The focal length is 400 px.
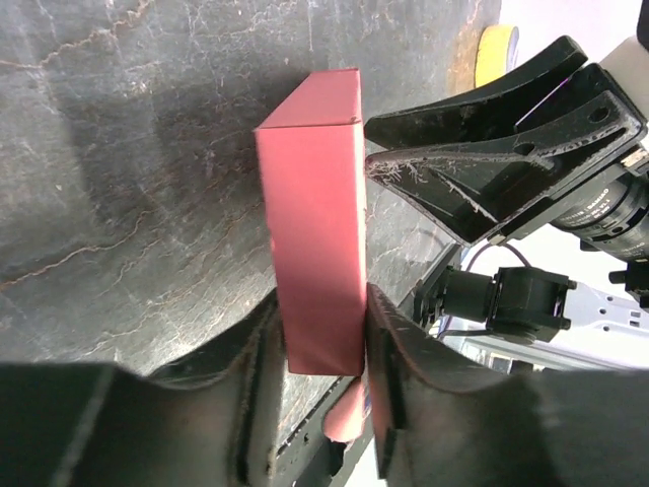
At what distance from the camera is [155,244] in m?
0.140

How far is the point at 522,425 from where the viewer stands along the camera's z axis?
1.32 inches

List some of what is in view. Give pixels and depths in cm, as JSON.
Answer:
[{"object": "box", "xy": [315, 223], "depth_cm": 10.3}]

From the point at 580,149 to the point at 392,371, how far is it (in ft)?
0.534

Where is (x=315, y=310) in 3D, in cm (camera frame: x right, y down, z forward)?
(-0.4, 1.9, 11.5)

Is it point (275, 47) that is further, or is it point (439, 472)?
point (275, 47)

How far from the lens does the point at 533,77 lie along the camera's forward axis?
8.41 inches

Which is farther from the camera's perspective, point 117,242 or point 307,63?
point 307,63

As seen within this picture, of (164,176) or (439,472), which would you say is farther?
(164,176)

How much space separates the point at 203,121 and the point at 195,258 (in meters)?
0.053

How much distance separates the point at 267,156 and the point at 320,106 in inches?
1.18

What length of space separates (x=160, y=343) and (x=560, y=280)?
44.3 cm

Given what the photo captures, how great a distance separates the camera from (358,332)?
0.119 m

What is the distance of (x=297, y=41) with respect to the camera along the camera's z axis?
18.9 cm

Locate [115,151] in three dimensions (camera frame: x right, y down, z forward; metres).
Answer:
(-0.066, -0.028, 0.121)

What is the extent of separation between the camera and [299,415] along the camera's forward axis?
0.258 metres

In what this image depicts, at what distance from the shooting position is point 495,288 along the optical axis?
0.490 m

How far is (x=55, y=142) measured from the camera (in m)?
0.106
